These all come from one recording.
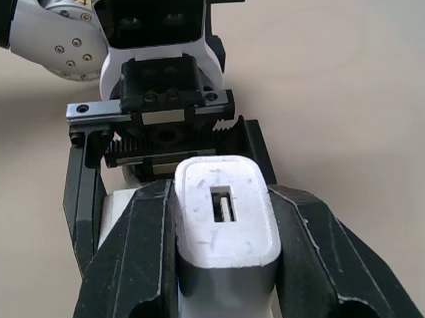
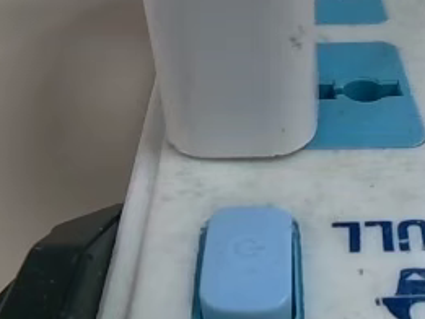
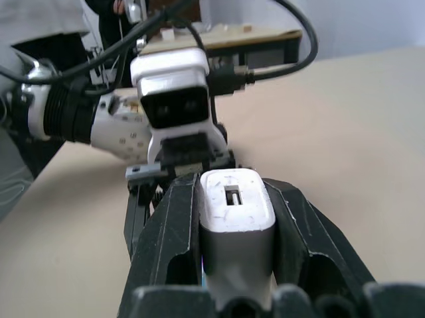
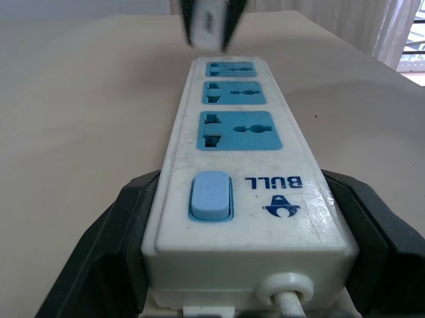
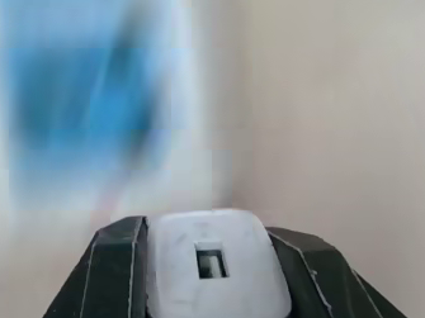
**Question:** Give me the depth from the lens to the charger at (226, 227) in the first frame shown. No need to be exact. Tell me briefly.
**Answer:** Close to 9 centimeters.

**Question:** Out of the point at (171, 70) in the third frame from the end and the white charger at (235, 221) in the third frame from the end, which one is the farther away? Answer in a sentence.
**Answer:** The point at (171, 70) in the third frame from the end is the farther one.

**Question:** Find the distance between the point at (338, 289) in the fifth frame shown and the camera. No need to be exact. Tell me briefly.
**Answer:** 7 centimeters from the camera.

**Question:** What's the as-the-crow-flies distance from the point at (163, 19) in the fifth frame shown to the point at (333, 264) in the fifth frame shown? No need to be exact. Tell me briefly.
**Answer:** Looks like 9 centimeters.

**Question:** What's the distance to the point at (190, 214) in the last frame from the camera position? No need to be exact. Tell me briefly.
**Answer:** Approximately 10 centimeters.

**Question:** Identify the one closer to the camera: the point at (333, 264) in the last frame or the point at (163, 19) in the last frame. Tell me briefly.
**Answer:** Should be the point at (333, 264) in the last frame.

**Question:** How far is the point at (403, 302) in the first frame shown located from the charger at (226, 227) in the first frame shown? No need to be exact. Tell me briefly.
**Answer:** Around 4 centimeters.

